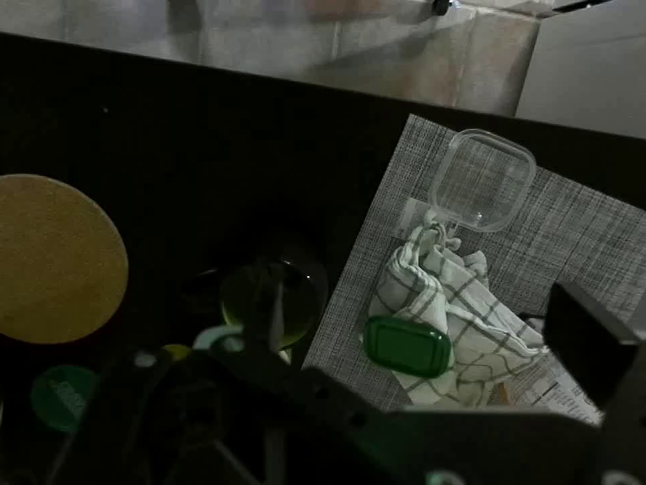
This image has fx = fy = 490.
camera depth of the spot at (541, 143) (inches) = 19.5
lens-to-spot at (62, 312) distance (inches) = 20.5
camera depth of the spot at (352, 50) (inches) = 45.3
